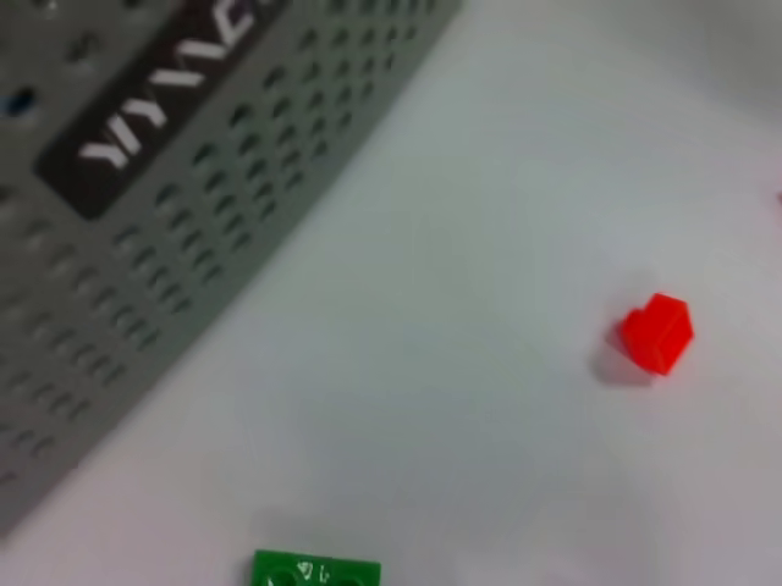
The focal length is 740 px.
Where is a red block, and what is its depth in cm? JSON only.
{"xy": [655, 332], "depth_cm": 20.0}
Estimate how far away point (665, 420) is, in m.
0.205
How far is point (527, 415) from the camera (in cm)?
20.4
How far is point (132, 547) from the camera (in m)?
0.189
